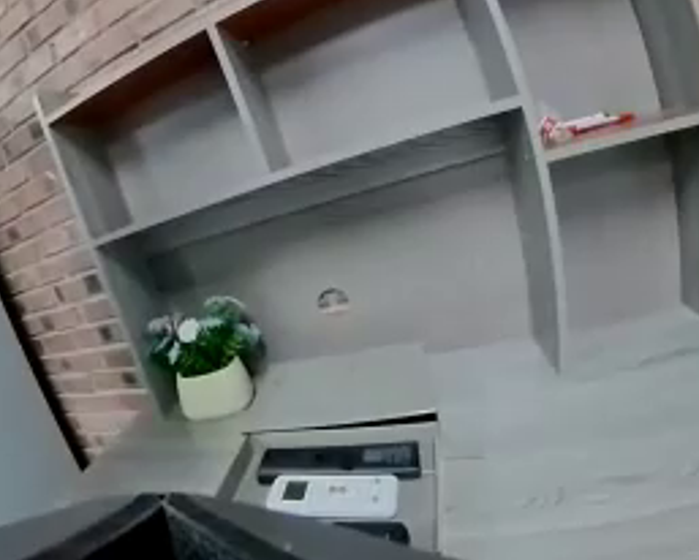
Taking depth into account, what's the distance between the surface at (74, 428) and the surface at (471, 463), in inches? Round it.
38 in
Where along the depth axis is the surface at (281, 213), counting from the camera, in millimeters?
644 mm
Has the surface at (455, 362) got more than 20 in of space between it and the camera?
yes
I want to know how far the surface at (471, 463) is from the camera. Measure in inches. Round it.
18 in
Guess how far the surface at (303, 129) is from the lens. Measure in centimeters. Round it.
62 cm
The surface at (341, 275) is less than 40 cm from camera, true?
no
